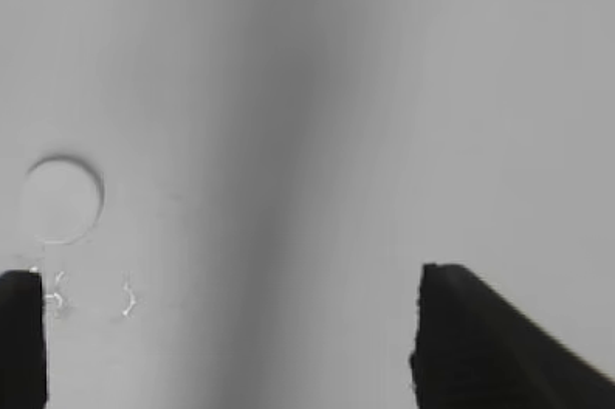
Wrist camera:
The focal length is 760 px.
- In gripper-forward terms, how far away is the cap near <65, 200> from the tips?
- 22.1 cm
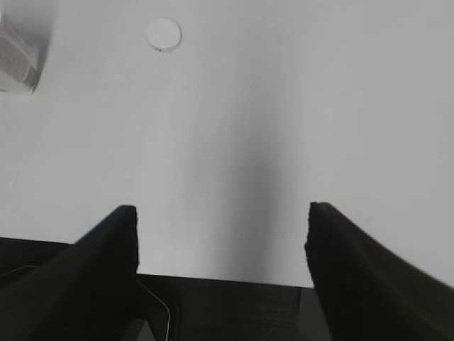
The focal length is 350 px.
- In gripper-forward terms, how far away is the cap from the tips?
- 33.1 cm
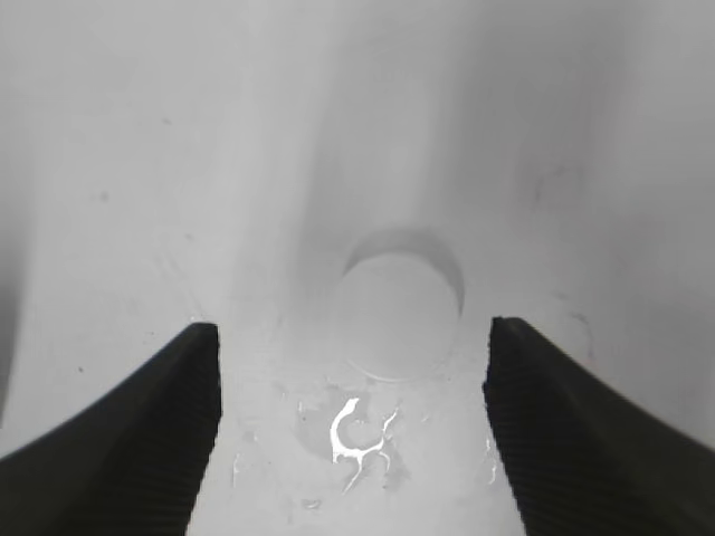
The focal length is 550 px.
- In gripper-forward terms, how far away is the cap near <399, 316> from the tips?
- 4.6 cm
